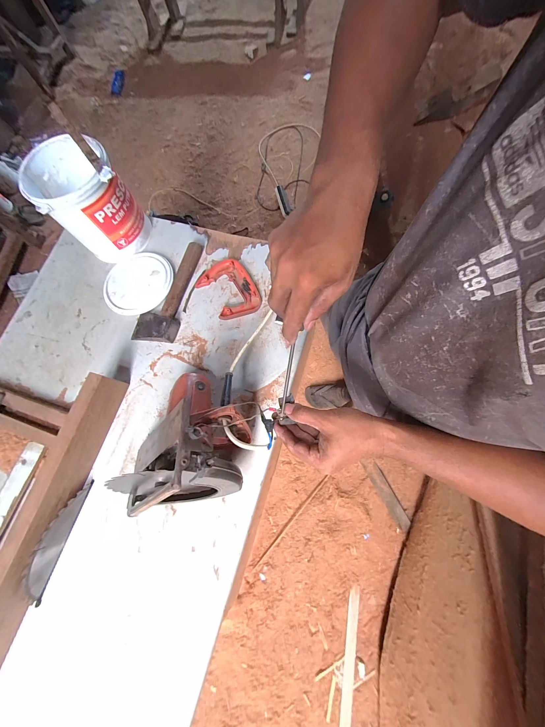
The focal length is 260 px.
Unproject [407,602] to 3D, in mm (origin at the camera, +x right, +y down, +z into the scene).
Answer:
(483, 855, 917)

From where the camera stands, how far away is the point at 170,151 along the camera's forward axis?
1661mm

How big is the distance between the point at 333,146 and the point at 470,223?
0.459ft

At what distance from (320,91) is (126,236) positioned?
1.83m

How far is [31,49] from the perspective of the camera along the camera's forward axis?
1.59 m

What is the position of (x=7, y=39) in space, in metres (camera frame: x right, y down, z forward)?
(-1.539, -1.885, 1.492)

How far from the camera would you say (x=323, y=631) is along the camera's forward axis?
103.9 centimetres

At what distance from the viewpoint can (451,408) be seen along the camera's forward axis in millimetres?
293

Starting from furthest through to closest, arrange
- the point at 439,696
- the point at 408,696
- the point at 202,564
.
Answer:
the point at 408,696, the point at 439,696, the point at 202,564

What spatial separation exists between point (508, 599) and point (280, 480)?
0.78 metres

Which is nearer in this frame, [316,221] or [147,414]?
[316,221]

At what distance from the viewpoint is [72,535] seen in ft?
1.63

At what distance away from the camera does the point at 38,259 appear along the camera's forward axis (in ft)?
5.00

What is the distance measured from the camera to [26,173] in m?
0.53

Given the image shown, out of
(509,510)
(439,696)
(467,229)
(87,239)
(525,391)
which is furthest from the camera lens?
(439,696)

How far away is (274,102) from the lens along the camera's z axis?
172.6 centimetres

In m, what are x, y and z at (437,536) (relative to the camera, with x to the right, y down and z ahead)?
(0.578, 0.607, 0.901)

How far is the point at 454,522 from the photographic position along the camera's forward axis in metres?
0.86

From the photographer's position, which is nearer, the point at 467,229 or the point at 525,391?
the point at 525,391

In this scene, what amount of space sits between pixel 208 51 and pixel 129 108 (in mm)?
675

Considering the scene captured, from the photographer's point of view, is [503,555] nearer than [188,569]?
No

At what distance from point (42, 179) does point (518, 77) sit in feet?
2.61

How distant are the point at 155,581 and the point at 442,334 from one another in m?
0.62
